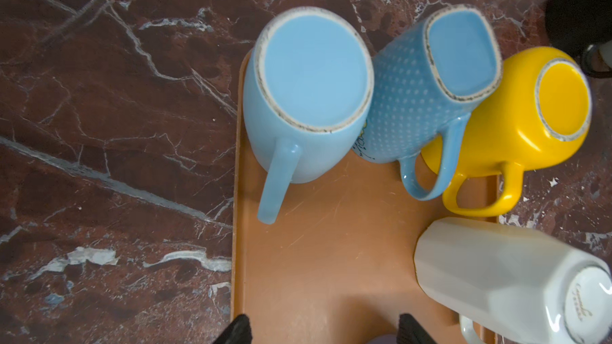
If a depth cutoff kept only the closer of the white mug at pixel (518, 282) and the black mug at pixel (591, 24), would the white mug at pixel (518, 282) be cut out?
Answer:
no
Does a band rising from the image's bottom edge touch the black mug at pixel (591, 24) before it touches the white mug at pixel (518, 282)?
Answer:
no
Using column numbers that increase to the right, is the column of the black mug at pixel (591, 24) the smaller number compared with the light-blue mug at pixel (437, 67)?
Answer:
no
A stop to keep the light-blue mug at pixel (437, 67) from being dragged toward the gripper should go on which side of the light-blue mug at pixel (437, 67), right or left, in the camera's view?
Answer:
left
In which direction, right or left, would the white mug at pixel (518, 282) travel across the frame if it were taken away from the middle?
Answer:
right
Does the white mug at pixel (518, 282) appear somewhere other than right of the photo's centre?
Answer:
no
